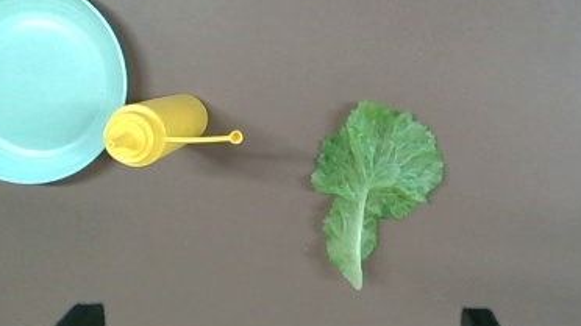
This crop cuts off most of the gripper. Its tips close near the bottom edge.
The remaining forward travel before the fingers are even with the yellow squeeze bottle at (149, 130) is 11.3 inches.
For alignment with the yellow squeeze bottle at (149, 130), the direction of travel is left.
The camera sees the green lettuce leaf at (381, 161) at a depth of 22.8 inches.
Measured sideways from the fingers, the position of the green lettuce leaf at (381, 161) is 2.6 inches to the right.
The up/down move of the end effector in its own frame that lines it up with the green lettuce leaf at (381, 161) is 1.7 inches down.
